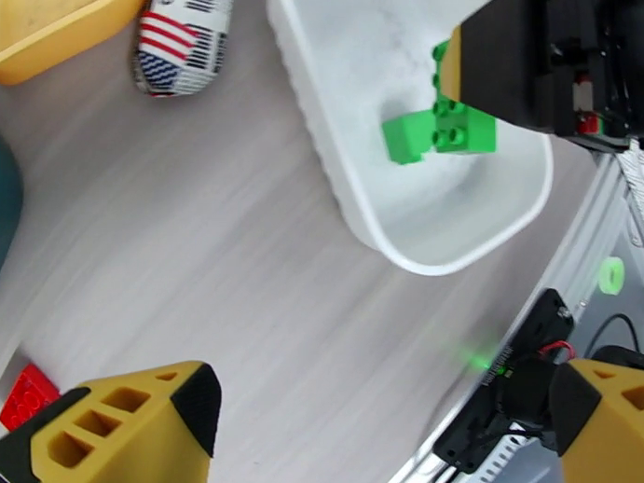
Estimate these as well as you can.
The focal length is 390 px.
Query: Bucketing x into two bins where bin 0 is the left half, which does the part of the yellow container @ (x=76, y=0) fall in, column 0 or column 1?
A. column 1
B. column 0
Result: B
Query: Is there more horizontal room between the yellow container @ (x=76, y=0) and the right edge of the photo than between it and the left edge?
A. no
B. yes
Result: B
